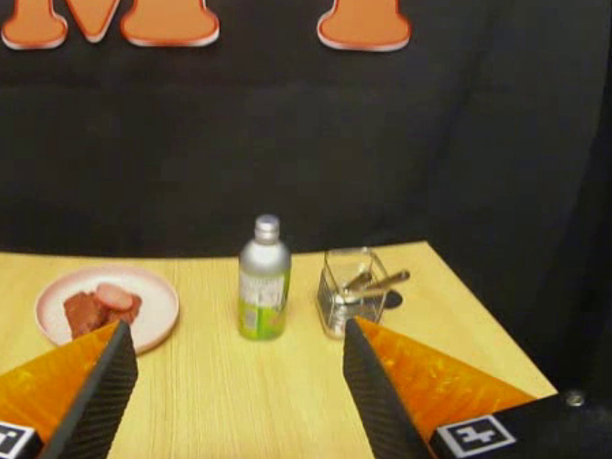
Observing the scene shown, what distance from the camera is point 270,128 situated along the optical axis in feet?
2.363

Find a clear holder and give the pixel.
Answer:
(352, 292)

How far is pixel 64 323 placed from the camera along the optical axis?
558 millimetres

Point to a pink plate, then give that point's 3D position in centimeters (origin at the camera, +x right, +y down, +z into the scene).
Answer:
[161,311], at (-20.2, 14.2, 61.7)

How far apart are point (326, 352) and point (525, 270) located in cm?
65.8

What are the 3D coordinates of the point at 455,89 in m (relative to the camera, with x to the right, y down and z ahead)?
(0.269, -0.266, 0.715)

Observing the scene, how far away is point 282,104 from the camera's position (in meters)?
0.698

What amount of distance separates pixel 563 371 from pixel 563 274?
0.977 ft

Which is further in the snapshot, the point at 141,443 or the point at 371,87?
the point at 371,87

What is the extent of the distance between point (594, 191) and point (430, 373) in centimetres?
96.1

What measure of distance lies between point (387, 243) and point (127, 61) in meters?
0.620

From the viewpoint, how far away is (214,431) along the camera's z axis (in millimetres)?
441

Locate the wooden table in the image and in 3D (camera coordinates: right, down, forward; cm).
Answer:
[232, 413], at (-7.4, 24.5, 46.8)

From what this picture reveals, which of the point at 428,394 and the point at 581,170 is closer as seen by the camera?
the point at 428,394

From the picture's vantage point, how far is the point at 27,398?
8.9 centimetres

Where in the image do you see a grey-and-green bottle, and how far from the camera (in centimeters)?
(263,279), 52.7 centimeters

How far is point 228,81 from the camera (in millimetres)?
663

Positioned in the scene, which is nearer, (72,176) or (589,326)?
(72,176)

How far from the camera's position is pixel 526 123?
0.774 m

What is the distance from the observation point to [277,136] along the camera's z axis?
28.75 inches

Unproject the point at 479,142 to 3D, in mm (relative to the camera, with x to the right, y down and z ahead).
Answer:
(330, -173, 786)
